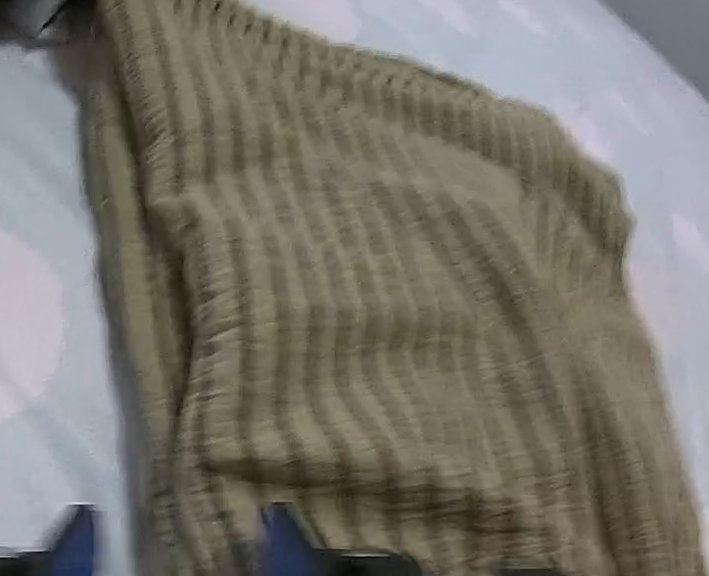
| the point at (160,345) distance from viewpoint | 20.5 centimeters |
| the point at (315,374) distance from viewpoint | 20.3 centimeters |
| the point at (635,183) distance from viewpoint | 59.7 centimeters |
| the point at (85,61) distance from viewpoint | 29.3 centimeters |
